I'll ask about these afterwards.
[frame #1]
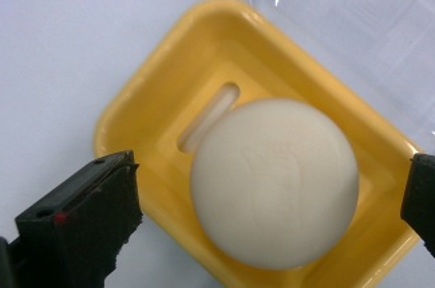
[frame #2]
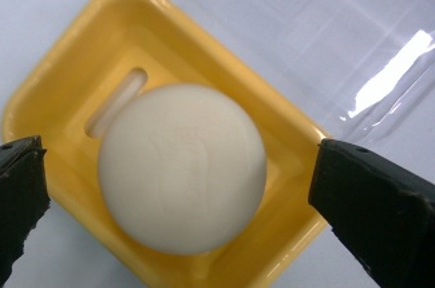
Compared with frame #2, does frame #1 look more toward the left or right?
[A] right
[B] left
[B]
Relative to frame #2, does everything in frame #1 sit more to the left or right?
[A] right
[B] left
[A]
